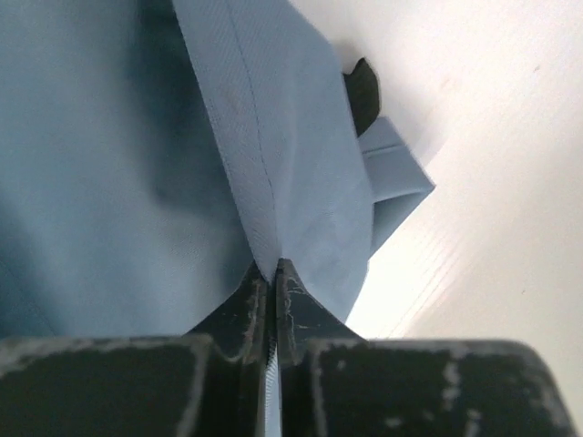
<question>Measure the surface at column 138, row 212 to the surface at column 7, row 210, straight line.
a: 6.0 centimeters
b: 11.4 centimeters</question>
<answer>a</answer>
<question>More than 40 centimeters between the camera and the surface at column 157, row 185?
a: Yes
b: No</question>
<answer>b</answer>
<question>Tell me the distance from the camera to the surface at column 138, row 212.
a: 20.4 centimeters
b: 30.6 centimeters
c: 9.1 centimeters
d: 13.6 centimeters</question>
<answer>a</answer>
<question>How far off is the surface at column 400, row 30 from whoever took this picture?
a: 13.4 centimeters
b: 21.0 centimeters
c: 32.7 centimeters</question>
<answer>b</answer>
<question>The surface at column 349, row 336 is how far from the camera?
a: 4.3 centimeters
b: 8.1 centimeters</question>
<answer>b</answer>
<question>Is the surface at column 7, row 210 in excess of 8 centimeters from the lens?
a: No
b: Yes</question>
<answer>b</answer>
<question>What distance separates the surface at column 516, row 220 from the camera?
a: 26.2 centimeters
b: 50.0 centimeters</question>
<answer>a</answer>
